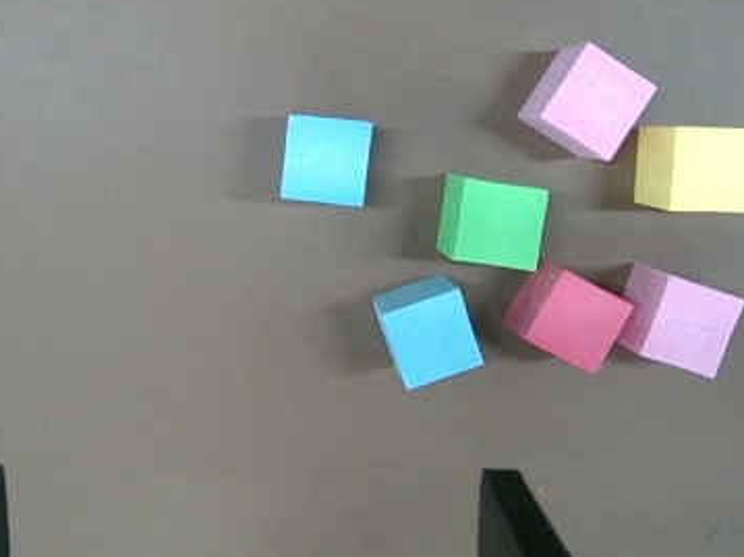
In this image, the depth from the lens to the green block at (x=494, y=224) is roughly 0.577 m.
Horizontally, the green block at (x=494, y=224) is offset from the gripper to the right.
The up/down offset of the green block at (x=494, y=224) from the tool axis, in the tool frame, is 0.017 m up.
